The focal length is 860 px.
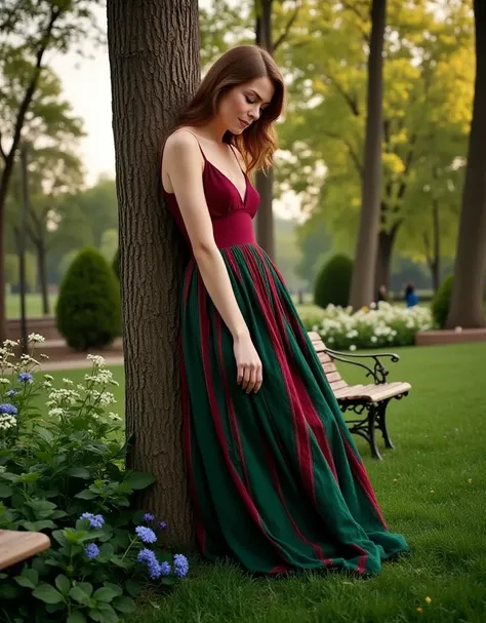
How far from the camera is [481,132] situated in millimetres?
16406

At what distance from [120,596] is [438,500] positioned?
85.4 inches

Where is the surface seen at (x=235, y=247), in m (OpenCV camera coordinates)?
(-0.03, -0.27, 3.65)

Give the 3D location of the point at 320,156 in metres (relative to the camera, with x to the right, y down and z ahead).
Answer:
(2.60, -5.21, 28.81)

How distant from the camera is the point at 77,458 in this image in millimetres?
3561

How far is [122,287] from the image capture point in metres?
3.69

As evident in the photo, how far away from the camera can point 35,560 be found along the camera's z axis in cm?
289

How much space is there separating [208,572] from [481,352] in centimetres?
1102

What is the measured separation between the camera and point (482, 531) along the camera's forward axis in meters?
3.97

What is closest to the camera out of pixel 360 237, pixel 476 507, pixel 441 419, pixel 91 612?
pixel 91 612

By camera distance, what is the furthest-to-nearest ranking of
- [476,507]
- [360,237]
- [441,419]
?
1. [360,237]
2. [441,419]
3. [476,507]

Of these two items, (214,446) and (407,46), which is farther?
(407,46)

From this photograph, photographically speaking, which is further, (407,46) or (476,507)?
(407,46)

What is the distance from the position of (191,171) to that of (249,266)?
485mm

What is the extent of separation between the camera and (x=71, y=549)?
2.95m

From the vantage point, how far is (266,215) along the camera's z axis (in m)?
19.0

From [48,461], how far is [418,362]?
9846 millimetres

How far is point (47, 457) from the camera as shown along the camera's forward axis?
11.4ft

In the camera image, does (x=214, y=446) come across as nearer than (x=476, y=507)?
Yes

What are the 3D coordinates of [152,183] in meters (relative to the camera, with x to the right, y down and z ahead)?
(-0.38, -0.54, 3.62)

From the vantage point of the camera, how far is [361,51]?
24297 millimetres

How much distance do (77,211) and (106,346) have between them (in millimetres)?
27717

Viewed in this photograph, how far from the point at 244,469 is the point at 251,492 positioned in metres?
0.10
